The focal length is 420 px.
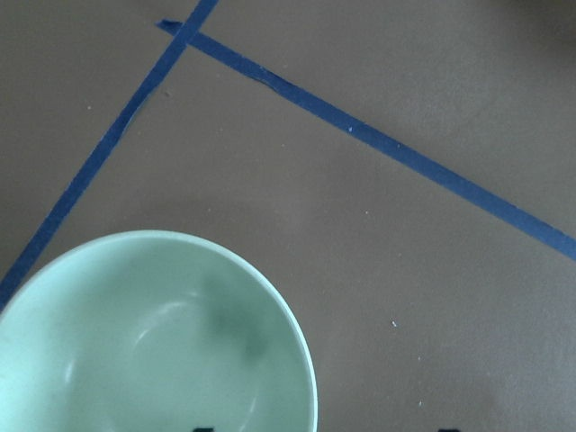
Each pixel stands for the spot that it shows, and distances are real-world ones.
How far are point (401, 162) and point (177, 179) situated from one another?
0.123 m

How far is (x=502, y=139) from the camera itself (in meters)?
0.227

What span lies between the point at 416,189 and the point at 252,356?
12.2cm

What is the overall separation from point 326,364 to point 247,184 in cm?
10.2

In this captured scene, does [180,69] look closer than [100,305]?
No

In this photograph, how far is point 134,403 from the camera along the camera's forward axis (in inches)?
8.01

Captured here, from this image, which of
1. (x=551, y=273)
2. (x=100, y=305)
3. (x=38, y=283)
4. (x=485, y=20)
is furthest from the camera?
(x=485, y=20)

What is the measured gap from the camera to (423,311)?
214 mm

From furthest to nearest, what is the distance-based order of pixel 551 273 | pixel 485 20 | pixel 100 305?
pixel 485 20
pixel 551 273
pixel 100 305

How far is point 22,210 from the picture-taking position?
230 mm

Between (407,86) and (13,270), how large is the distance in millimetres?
238

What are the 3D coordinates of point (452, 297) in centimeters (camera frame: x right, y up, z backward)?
(8.4, -4.3, -21.5)

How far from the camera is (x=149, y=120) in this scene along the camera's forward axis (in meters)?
0.236

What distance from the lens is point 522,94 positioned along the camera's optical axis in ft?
0.758

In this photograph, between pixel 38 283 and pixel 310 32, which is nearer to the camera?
pixel 38 283

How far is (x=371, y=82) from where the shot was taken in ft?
0.772

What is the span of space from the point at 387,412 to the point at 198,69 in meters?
0.211

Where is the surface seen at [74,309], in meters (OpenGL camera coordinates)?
(-0.097, -0.043, -0.188)

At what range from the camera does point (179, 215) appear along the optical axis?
22.6 centimetres

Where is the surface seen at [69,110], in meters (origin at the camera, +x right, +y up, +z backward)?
(-0.126, 0.060, -0.238)

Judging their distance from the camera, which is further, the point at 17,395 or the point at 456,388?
the point at 456,388

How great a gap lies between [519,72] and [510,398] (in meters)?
0.174

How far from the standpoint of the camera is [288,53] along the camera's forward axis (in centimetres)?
24.0
